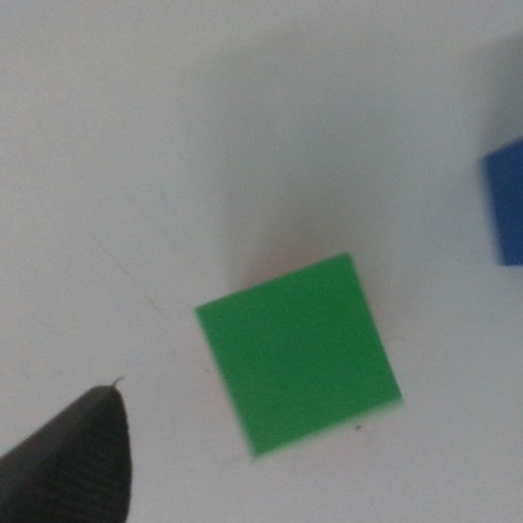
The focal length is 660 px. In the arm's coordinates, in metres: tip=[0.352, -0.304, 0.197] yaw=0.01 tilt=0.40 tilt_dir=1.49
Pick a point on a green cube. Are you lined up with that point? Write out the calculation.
Green cube: at (292, 333)
Going straight down, the gripper lands at: (315, 361)
Gap right in the image ≈ -0.007 m
Gap up in the image ≈ 0.009 m
Image right, in the arm's axes = (cos(yaw), sin(yaw)) = (cos(0.01), sin(0.01)) = (1.000, 0.010)
Image up, in the arm's axes = (-sin(yaw), cos(yaw)) = (-0.010, 1.000)
Move = gap right × image right + gap up × image up = -0.007 × (1.000, 0.010) + 0.009 × (-0.010, 1.000) = (-0.007, 0.009) m
Target = tip + move = (0.352, -0.304) + (-0.007, 0.009) = (0.345, -0.295) m
Distance to move = √((-0.007)² + 0.009²) = 0.011 m
Lined up (within 0.02 m)? 0.011 < 0.02, so yes
